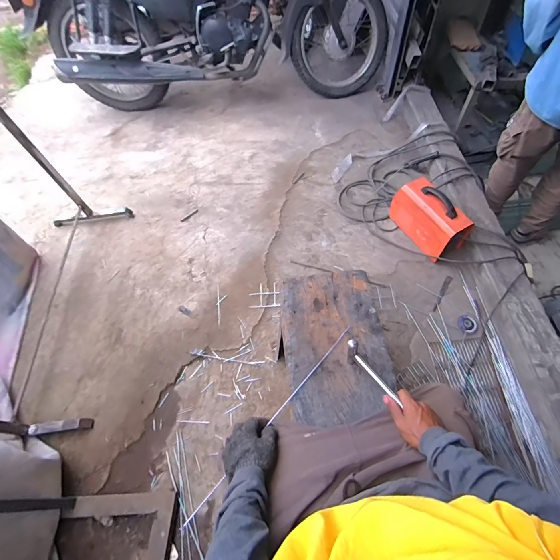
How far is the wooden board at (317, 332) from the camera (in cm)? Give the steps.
Endpoints: (338, 271), (338, 425)
Real size ≈ 39.3 cm
Apparent size = 425 - 271 = 154 px
Focal length ≈ 320 px
Depth = focal length × real size / apparent size = 320 × 39.3 / 154 = 81.7 cm
